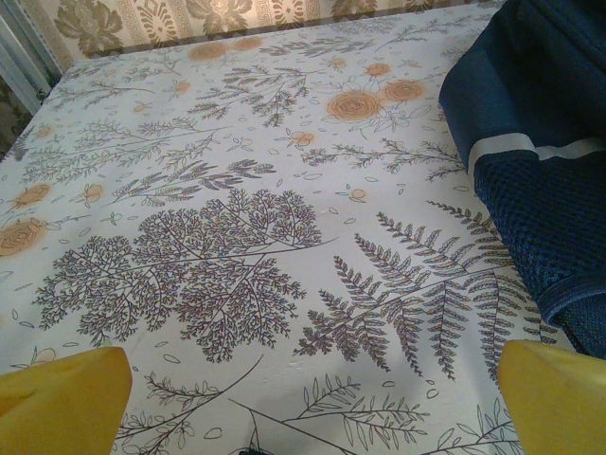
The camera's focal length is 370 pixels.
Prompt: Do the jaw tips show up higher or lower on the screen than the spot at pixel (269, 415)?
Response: higher

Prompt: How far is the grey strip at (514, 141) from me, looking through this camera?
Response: 16.8 cm

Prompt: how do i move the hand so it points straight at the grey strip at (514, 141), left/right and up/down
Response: 9.4 cm right / 3.4 cm up

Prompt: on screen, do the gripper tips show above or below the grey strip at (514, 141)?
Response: below

